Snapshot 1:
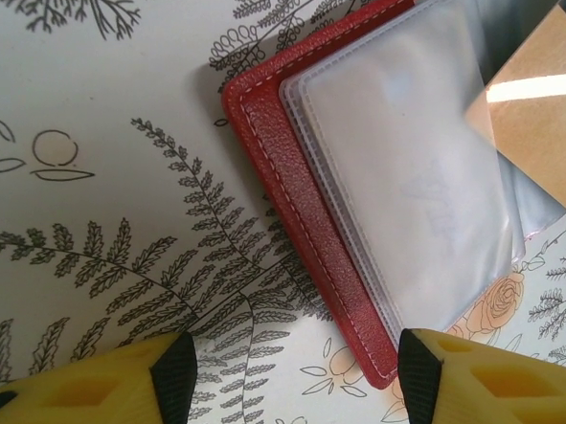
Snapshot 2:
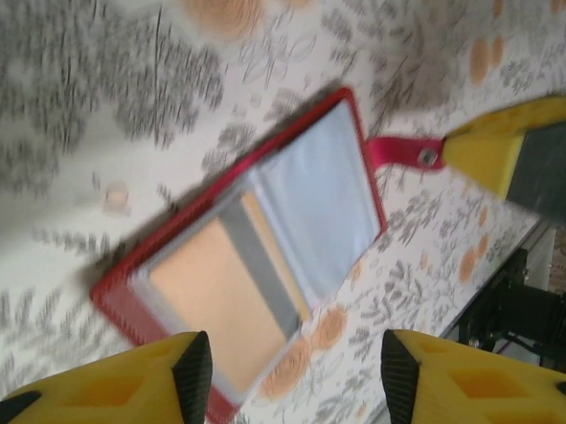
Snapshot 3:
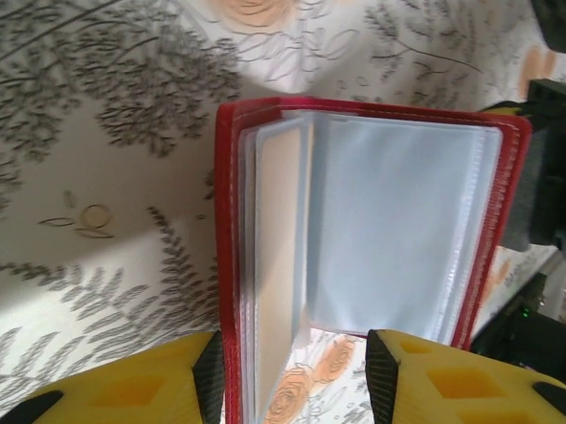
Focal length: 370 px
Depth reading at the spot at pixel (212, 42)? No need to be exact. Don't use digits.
One hundred fifteen millimetres.
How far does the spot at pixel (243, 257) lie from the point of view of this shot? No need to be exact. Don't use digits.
Ninety-six millimetres.
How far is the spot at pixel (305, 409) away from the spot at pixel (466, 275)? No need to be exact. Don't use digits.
One hundred thirty-three millimetres.
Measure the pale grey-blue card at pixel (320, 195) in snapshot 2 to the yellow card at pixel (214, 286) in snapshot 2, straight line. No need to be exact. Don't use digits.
Seventy-three millimetres.
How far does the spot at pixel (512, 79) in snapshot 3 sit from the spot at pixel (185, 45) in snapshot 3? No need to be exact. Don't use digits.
Two hundred fifty-three millimetres.
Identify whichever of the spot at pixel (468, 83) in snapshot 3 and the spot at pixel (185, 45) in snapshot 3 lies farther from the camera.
The spot at pixel (468, 83) in snapshot 3.
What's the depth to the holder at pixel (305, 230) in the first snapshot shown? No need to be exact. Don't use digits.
Ninety-four millimetres.
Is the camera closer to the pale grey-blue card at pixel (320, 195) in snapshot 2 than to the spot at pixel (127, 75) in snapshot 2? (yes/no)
No.
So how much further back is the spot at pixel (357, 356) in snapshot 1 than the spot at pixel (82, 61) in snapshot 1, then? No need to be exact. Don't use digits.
Forty-one millimetres.
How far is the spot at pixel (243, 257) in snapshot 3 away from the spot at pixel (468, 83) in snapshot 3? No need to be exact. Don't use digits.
One hundred ninety-nine millimetres.
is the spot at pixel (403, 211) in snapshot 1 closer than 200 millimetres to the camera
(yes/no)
Yes.
